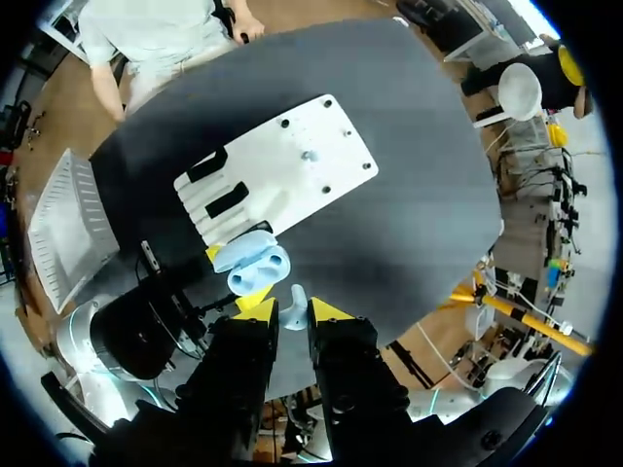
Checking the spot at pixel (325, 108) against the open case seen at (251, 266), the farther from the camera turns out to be the spot at pixel (325, 108).
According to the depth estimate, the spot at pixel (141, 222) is 28.1 centimetres from the camera.
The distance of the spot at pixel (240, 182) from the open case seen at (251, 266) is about 15.3 centimetres.
